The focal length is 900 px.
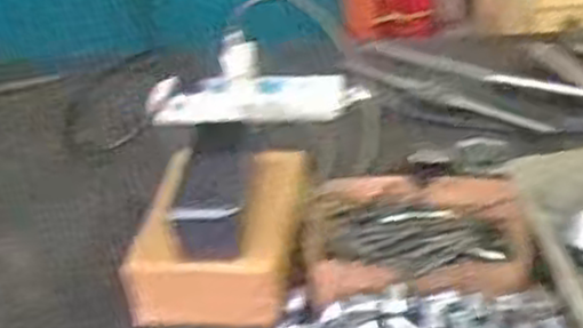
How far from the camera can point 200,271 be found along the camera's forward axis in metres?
0.69

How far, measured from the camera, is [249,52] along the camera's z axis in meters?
0.99

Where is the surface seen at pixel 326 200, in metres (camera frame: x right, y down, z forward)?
(0.029, 0.031, 0.758)

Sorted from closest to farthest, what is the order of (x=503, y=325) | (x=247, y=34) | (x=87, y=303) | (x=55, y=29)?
1. (x=503, y=325)
2. (x=87, y=303)
3. (x=247, y=34)
4. (x=55, y=29)

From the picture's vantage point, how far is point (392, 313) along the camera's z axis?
663 millimetres

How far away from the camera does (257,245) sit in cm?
71.3

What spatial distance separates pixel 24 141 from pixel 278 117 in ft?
0.91

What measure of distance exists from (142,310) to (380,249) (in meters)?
0.19

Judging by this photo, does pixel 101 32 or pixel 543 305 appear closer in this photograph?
pixel 543 305

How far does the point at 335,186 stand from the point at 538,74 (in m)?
0.36

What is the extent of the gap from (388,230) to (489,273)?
0.09 metres

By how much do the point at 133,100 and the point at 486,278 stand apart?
1.800 ft

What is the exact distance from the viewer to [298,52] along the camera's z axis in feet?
3.29

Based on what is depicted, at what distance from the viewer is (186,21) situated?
253.2cm

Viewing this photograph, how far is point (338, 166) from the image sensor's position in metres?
0.90

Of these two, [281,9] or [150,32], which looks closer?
[281,9]

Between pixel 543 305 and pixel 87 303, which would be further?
pixel 87 303

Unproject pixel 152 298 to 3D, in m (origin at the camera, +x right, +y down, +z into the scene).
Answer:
(-0.108, 0.105, 0.704)

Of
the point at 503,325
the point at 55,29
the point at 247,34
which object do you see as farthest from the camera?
the point at 55,29

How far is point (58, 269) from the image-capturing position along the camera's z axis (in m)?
0.84

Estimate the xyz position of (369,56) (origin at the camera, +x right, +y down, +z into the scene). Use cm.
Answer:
(9.1, -12.5, 104.9)

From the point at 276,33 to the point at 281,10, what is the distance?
26 millimetres

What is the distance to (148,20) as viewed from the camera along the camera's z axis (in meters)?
2.51
